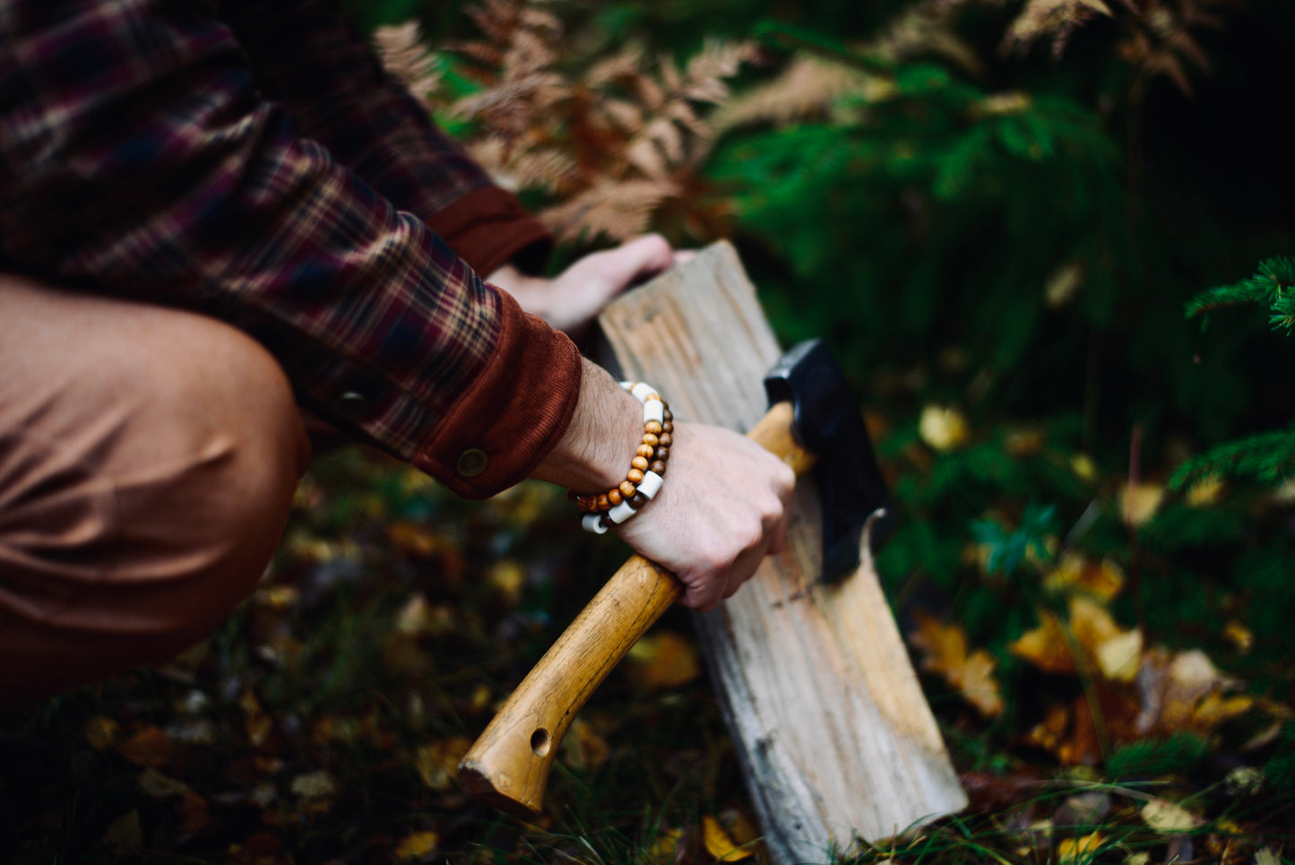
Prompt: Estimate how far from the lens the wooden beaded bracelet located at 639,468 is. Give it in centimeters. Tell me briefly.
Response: The wooden beaded bracelet located at 639,468 sits about 52.3 centimetres away.

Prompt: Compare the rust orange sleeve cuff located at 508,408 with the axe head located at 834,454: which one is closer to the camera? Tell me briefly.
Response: The rust orange sleeve cuff, it seems.

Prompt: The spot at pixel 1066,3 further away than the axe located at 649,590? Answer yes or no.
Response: Yes.

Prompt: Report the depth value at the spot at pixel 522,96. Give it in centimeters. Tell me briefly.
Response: The camera is 79.1 centimetres from the spot at pixel 522,96.

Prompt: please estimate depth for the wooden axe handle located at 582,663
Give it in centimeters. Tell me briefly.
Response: That's 50.8 centimetres.

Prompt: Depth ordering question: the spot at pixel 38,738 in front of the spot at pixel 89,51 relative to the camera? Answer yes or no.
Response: No.

